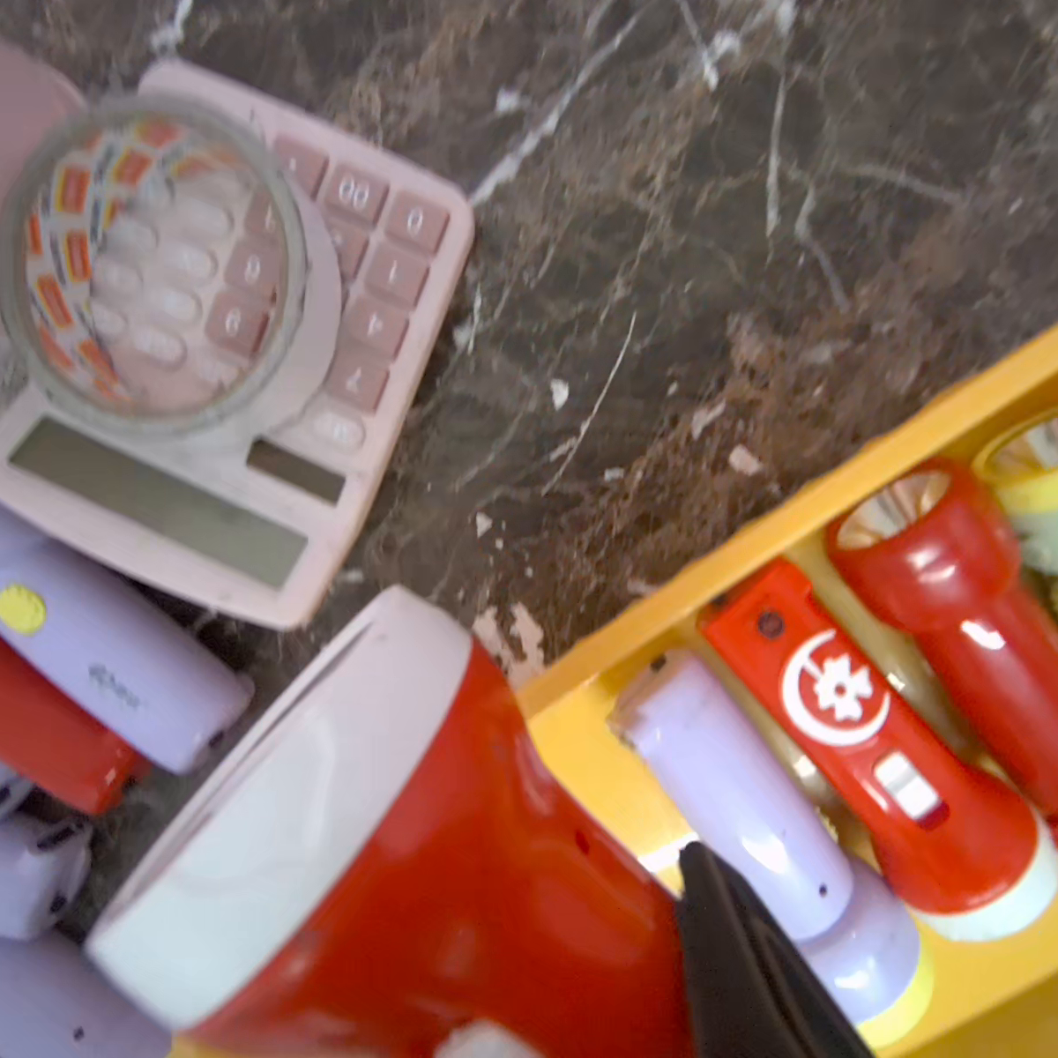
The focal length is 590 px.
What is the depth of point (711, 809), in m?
0.18
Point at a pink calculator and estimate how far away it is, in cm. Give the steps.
Location: (233, 262)
Edge pixels: (105, 562), (287, 106)
Apparent size = √((287 − 105)² + (562 − 106)²) = 491 px
Physical size ≈ 14.1 cm
Distance from the camera = focal length × physical size ÷ apparent size = 590 × 14.1 ÷ 491 = 16.9 cm
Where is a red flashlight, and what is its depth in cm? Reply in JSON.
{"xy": [920, 548], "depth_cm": 15.8}
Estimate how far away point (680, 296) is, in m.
0.20
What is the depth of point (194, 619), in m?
0.22
